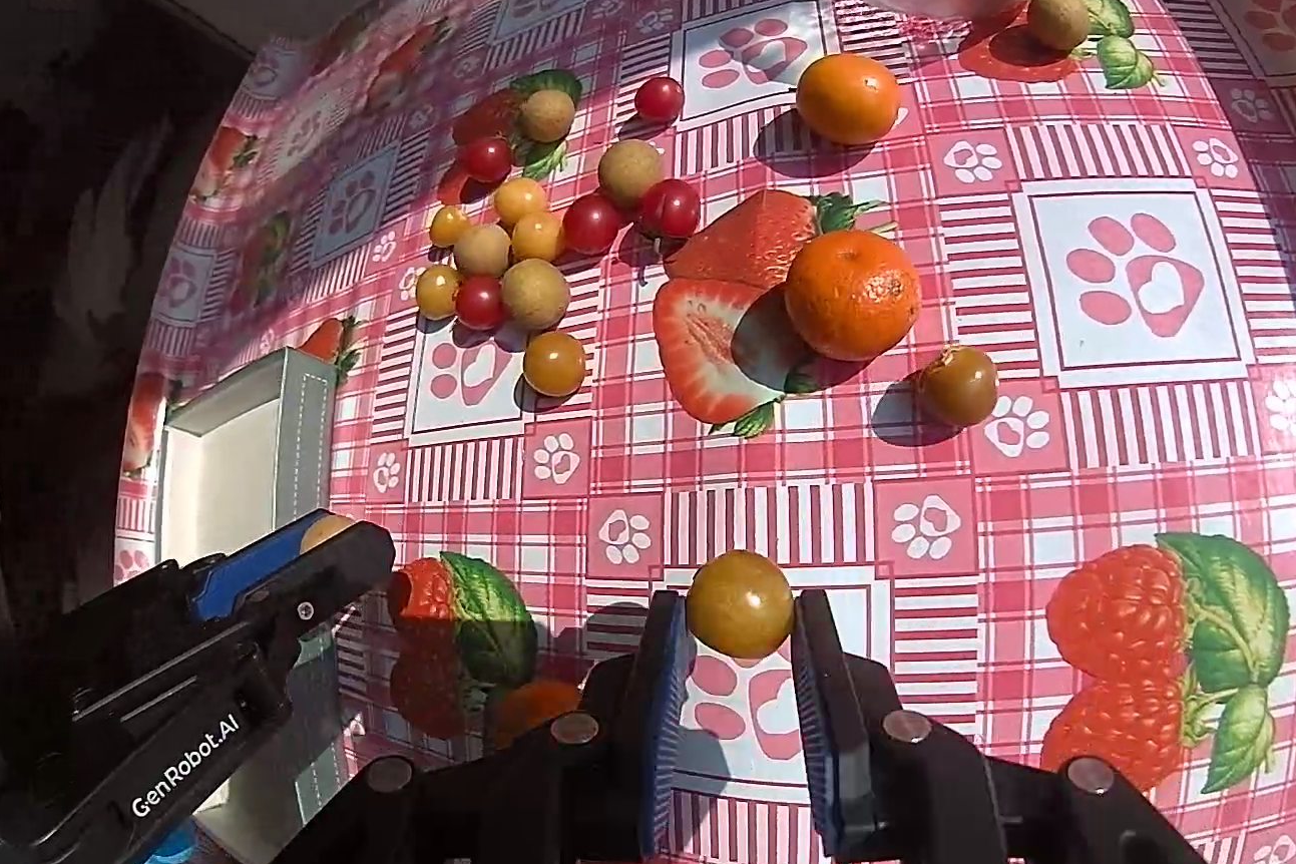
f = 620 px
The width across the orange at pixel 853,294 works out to 3.8 cm.
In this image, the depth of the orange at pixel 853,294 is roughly 15.8 cm.
